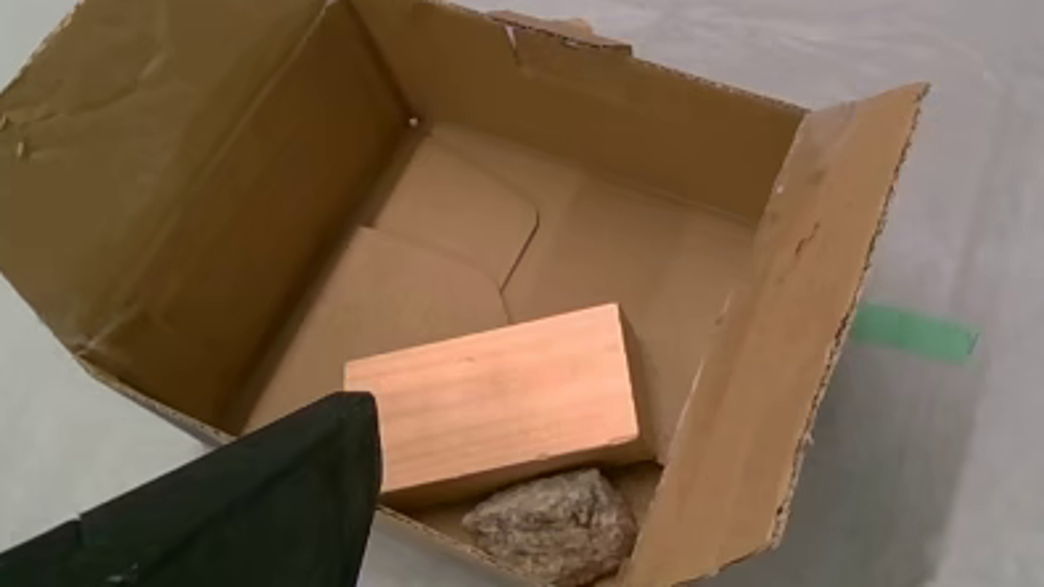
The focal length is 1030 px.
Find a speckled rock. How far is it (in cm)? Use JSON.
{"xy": [566, 527], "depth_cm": 40.7}
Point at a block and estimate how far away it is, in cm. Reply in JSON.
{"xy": [495, 408], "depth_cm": 42.1}
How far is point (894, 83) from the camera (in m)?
0.532
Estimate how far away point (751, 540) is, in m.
0.270
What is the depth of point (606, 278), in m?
0.486
